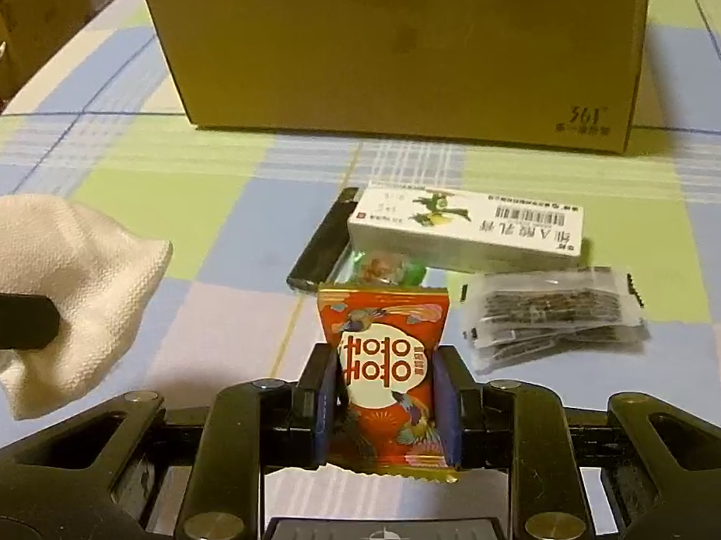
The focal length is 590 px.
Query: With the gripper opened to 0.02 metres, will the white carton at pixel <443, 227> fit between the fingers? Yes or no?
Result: no
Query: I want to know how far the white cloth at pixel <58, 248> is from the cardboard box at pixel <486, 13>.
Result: 0.263 metres
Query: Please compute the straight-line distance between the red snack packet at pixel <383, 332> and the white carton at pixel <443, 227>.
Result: 0.169 metres
